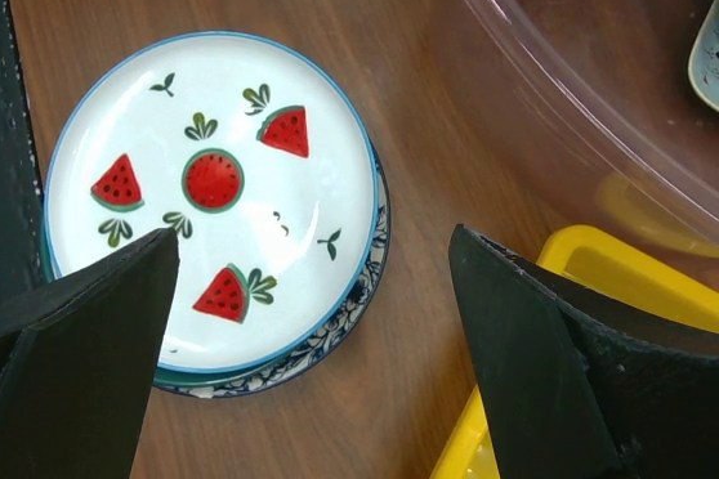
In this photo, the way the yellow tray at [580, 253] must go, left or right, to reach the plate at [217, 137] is left.
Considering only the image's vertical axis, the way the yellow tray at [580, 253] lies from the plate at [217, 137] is down.
